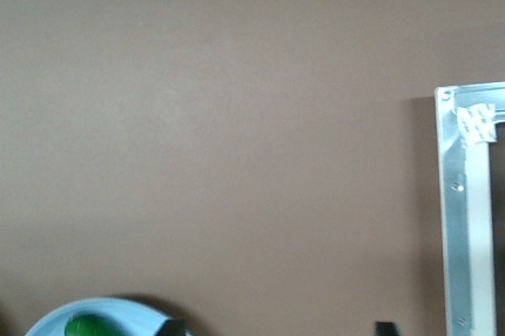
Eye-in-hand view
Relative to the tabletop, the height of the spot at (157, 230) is 0 millimeters.
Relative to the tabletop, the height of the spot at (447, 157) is 22 millimeters.
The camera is 430 millimeters above the tabletop.
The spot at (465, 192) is 21 millimeters above the tabletop.
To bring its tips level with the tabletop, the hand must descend 282 millimeters.
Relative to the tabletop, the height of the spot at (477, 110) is 18 millimeters.
